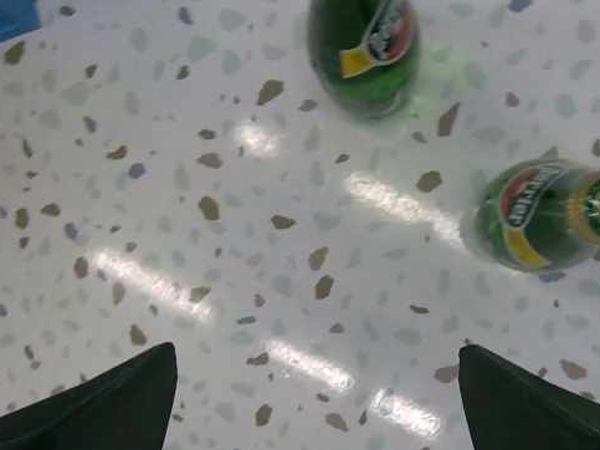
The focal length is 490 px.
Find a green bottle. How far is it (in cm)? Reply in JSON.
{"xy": [364, 45], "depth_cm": 24.1}
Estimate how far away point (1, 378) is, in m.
0.452
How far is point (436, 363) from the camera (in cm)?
37.7
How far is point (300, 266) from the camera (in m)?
0.388
